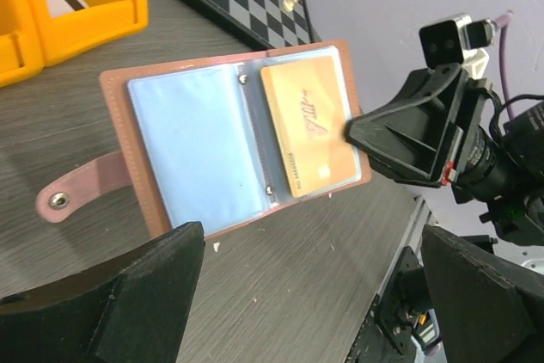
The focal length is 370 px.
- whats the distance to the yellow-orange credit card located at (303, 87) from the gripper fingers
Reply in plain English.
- The straight-line distance between the gripper tips and the yellow-orange credit card located at (303, 87) is 12.2 cm.
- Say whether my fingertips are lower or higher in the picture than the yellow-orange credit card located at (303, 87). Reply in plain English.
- The fingertips are lower in the picture.
